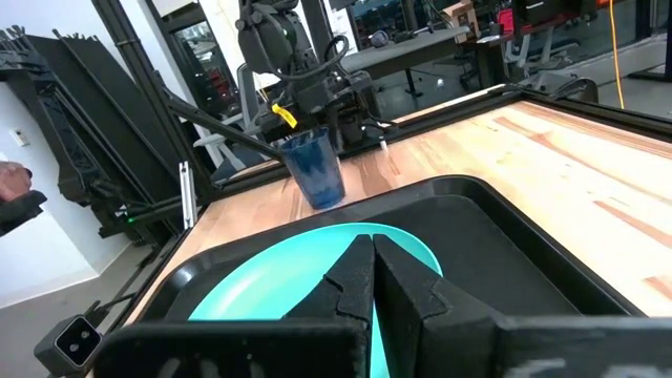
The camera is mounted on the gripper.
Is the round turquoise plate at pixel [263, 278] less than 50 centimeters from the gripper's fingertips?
yes
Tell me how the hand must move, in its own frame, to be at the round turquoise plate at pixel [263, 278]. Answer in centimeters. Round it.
Move the gripper 10 centimeters left, 18 centimeters down and 24 centimeters forward.
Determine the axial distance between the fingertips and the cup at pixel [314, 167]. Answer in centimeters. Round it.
Still 39 centimeters.
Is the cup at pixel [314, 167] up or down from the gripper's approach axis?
In gripper coordinates, pointing straight at the cup at pixel [314, 167] requires the gripper to move down.
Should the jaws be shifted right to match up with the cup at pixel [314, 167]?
no
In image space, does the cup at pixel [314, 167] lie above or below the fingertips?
The cup at pixel [314, 167] appears above the fingertips in the frame.
